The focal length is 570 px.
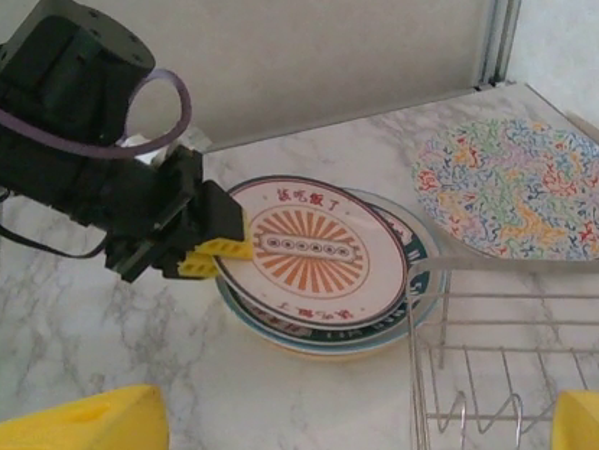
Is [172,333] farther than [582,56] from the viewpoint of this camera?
No

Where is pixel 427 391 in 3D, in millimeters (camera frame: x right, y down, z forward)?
(106, 137, 465)

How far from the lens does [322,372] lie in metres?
0.484

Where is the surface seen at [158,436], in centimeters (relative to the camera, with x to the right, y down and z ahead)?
(-2.3, 3.4, 9.6)

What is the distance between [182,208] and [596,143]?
555 millimetres

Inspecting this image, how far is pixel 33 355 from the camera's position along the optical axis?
20.37 inches

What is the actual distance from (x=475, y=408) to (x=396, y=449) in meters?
0.072

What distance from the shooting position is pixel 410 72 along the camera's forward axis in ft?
2.733

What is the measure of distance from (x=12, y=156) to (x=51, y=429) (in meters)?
0.305

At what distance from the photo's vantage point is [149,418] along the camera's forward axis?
0.302 ft

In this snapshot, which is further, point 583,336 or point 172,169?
point 583,336

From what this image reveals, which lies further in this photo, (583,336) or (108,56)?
(583,336)

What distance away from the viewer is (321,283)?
48.5 cm

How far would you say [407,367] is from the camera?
1.581 ft

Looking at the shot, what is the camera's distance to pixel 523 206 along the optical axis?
1.964 feet

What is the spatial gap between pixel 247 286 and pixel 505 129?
0.426m

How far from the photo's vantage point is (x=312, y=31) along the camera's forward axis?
73.8 centimetres

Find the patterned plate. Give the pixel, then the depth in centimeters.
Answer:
[530,191], 61.8 centimeters
